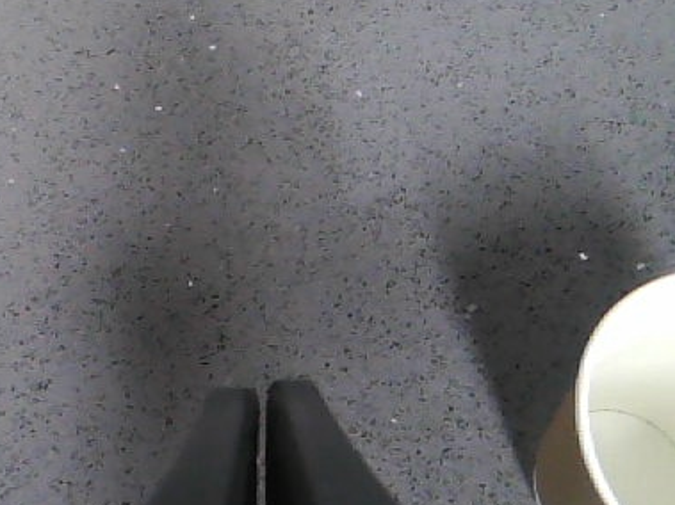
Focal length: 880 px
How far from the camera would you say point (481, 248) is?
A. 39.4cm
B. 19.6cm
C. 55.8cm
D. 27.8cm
A
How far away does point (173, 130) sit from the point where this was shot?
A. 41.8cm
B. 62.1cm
A
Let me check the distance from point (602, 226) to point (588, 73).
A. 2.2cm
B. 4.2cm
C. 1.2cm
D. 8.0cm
D
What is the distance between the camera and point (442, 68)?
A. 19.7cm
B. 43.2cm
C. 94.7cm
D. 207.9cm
B
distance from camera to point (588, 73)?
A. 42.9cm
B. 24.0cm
A
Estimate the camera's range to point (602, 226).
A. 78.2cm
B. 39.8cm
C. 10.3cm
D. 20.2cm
B
